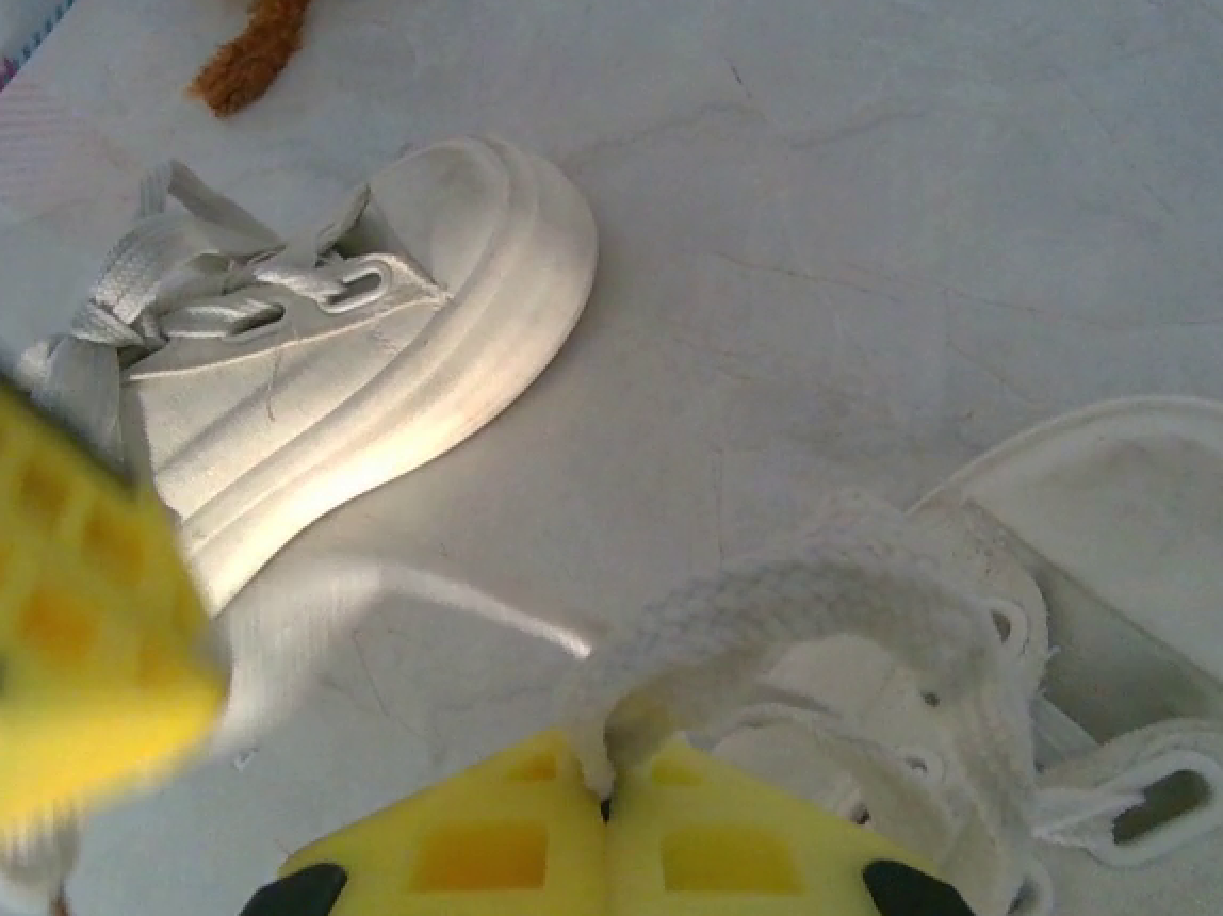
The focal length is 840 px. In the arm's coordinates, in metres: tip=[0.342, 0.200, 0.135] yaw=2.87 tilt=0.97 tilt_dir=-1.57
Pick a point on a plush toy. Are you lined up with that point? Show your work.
Plush toy: at (243, 69)
Going straight down, the gripper lands at: (793, 826)
Gap right in the picture ≈ -0.228 m
Gap up in the picture ≈ 0.345 m
Picture right, in the arm's axes = (cos(yaw), sin(yaw)) = (cos(2.87), sin(2.87)) = (-0.963, 0.268)
Picture up, in the arm's axes = (-sin(yaw), cos(yaw)) = (-0.268, -0.963)
Move = gap right × picture right + gap up × picture up = -0.228 × (-0.963, 0.268) + 0.345 × (-0.268, -0.963) = (0.127, -0.393) m
New position = tip + move = (0.342, 0.200) + (0.127, -0.393) = (0.469, -0.193) m
Distance to move = √(0.127² + (-0.393)²) = 0.413 m
Lined up (within 0.02 m)? 0.413 ≥ 0.02, so no
